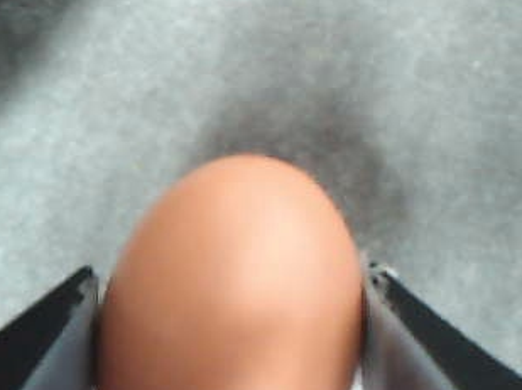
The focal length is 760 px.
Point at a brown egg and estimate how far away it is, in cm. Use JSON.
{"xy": [230, 331], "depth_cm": 10.6}
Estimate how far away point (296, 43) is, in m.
0.147
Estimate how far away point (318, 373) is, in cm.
10.9
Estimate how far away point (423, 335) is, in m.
0.105
